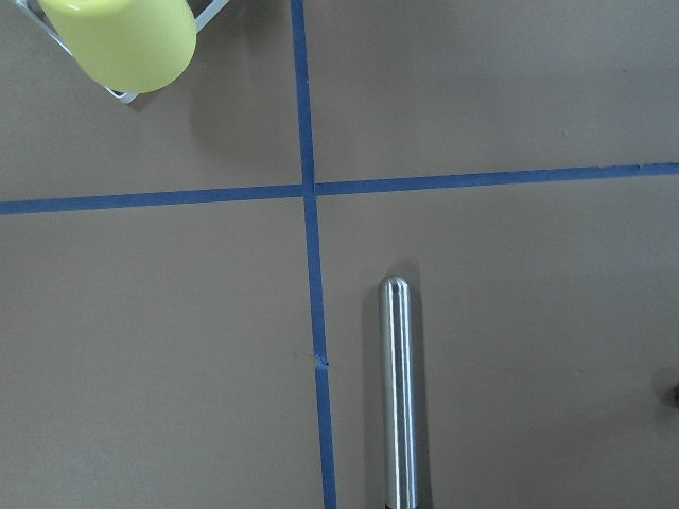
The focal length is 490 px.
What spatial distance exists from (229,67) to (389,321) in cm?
23.2

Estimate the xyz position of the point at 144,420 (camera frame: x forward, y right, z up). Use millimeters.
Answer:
(382, -151, -126)

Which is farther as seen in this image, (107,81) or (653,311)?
(653,311)

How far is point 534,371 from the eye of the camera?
0.394 meters

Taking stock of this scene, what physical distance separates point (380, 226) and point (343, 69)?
4.95 inches

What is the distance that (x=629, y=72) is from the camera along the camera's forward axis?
394 mm

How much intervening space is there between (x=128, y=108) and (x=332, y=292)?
21.1 cm

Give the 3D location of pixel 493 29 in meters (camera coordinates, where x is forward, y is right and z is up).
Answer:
(0.390, 0.122, 0.181)

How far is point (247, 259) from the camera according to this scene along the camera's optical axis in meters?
0.384

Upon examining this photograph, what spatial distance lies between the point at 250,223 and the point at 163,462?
0.650 feet

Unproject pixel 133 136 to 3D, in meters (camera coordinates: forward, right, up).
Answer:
(0.379, -0.159, 0.093)

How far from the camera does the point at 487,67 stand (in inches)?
15.35

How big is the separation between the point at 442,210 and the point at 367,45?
142 mm

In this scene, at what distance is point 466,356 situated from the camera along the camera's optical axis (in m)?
0.391

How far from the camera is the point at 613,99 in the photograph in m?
0.394

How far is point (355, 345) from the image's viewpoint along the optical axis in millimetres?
388

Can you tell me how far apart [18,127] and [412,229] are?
31.2 cm

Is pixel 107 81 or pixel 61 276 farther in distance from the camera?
pixel 61 276

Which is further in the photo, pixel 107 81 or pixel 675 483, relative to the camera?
pixel 675 483

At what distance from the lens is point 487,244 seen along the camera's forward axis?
39.1cm

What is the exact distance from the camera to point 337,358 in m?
0.387
